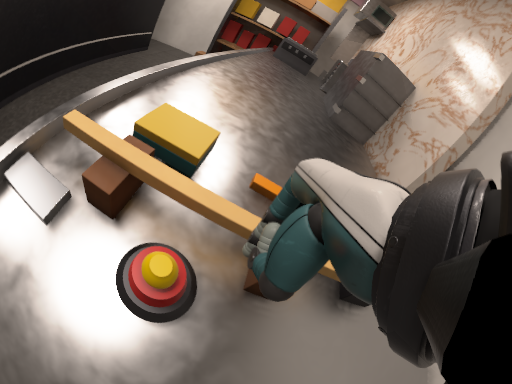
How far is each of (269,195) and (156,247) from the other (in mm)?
297

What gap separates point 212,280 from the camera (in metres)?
0.301

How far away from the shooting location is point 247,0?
2186mm

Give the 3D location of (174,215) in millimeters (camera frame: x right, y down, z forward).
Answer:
(-142, 41, 338)

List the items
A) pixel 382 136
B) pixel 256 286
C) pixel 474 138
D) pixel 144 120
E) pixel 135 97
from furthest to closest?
pixel 382 136 → pixel 474 138 → pixel 135 97 → pixel 144 120 → pixel 256 286

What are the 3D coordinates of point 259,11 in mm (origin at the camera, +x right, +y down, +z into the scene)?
(58, -2999, 2489)

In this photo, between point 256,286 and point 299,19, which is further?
point 299,19

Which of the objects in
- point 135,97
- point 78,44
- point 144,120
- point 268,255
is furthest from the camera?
point 78,44

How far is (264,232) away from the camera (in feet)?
0.468

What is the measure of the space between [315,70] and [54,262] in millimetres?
4280

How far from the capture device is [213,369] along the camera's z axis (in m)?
0.208

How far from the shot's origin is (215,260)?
0.325 m

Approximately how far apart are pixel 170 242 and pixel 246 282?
14.0 centimetres

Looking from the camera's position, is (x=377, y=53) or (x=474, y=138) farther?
(x=377, y=53)

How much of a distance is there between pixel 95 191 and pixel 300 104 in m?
1.204

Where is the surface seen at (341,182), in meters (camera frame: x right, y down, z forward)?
(0.036, -0.004, 0.082)

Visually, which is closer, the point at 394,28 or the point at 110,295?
the point at 110,295

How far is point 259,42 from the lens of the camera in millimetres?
2644

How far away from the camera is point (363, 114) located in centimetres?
125.8

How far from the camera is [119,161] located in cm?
24.9

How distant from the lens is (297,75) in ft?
6.549

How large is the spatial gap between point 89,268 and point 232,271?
0.230m

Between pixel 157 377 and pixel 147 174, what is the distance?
0.278 metres
